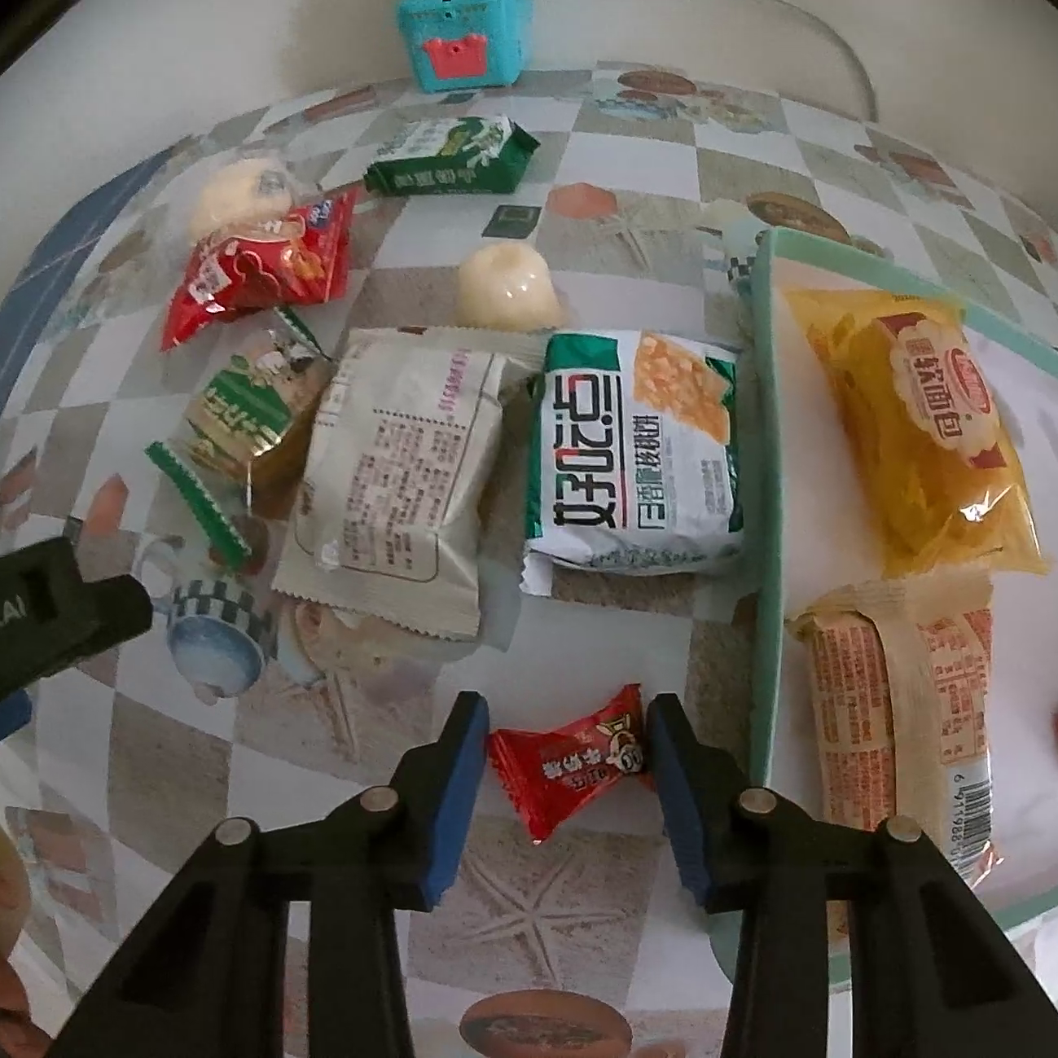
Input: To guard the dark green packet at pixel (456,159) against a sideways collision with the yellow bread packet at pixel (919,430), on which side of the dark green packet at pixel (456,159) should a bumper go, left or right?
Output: Right.
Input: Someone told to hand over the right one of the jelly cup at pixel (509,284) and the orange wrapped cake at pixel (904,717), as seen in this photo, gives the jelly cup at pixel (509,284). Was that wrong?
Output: Yes.
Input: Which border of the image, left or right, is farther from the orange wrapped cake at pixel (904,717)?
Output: Left.
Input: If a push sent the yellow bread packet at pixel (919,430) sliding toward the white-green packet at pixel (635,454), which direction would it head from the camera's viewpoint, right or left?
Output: Left.
